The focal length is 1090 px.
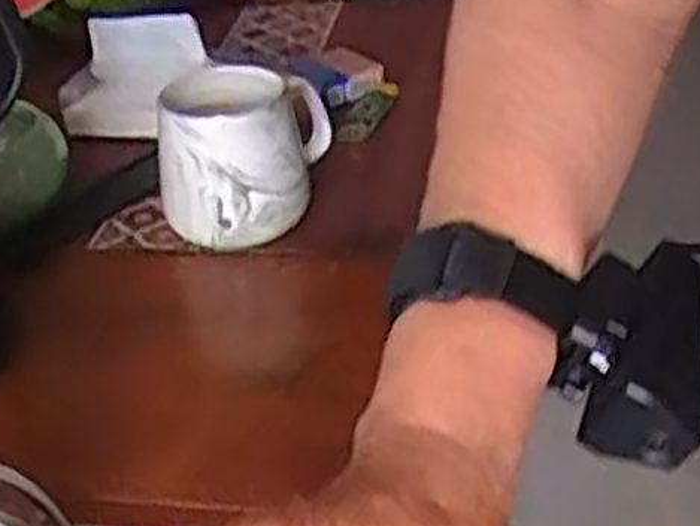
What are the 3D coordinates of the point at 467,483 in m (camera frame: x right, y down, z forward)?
(0.032, 0.059, 0.293)

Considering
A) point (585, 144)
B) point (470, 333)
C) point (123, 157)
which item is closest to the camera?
point (470, 333)

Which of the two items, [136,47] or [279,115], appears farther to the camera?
[136,47]

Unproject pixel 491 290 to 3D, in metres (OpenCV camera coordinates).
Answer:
(0.042, 0.008, 0.329)

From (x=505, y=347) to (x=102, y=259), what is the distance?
419 millimetres

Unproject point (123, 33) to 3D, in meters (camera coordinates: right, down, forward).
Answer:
(-0.183, -0.185, 0.876)

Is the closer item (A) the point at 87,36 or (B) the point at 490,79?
(B) the point at 490,79

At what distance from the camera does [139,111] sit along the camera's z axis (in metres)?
0.854

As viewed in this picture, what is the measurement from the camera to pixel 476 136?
0.367 meters

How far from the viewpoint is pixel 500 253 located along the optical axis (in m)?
0.337

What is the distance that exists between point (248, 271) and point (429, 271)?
38.6cm

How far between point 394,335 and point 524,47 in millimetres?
110

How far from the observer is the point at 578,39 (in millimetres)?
374

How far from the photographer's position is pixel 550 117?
36.0 centimetres

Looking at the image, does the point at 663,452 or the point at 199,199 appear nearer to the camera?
the point at 663,452

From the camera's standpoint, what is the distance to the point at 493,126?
365 mm

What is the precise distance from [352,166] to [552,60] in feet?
1.395

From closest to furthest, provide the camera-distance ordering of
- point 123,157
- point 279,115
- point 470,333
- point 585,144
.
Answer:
point 470,333 < point 585,144 < point 279,115 < point 123,157

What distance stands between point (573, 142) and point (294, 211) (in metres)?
0.347

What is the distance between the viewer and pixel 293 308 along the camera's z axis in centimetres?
68.3

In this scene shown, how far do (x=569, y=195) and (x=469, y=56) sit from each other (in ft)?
0.227

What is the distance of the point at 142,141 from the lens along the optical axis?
833 mm

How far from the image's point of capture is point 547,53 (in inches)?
14.64
